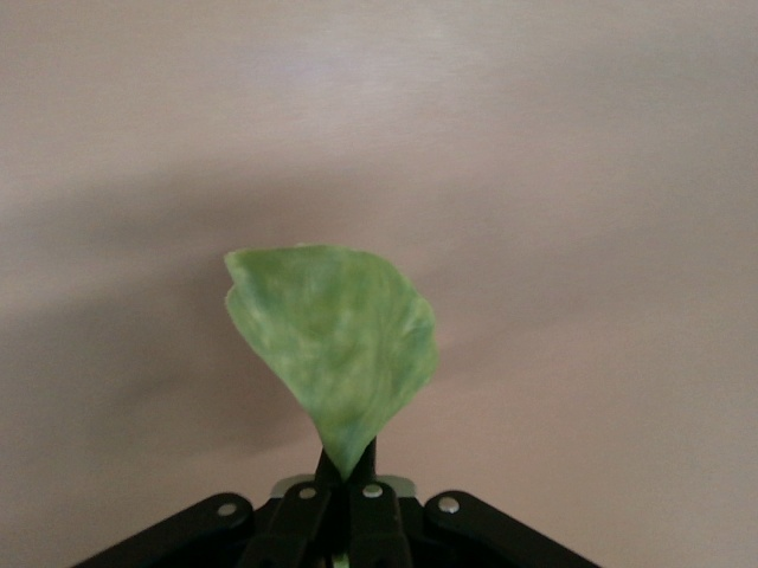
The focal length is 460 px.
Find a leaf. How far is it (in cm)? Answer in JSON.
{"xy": [338, 349], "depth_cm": 14.6}
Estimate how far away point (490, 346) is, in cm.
24.6
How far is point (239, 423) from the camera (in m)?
0.24
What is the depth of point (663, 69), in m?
0.21
